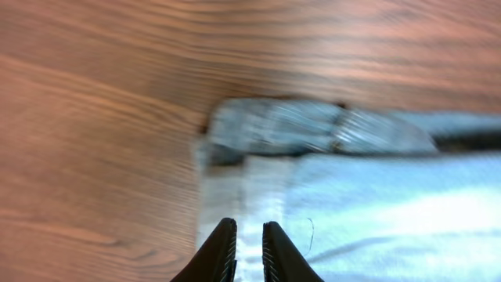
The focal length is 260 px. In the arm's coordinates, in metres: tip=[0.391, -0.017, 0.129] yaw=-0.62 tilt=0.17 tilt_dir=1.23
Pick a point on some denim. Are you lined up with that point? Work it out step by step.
Denim: pixel (378, 193)
Going straight down, the gripper lands at: (258, 134)
Offset right in the image ≈ 0.107 m
Offset up in the image ≈ -0.047 m
Image right, in the arm's axes = (cos(yaw), sin(yaw)) = (cos(-0.62), sin(-0.62)) = (0.814, -0.581)
Image up, in the arm's axes = (-sin(yaw), cos(yaw)) = (0.581, 0.814)
Move = offset right × image right + offset up × image up = 0.107 × (0.814, -0.581) + (-0.047) × (0.581, 0.814) = (0.060, -0.100) m
New position = tip + move = (0.391, -0.017) + (0.060, -0.100) = (0.451, -0.117) m
Distance to move = √(0.060² + (-0.100)²) = 0.117 m
Lined up (within 0.02 m)? 0.117 ≥ 0.02, so no
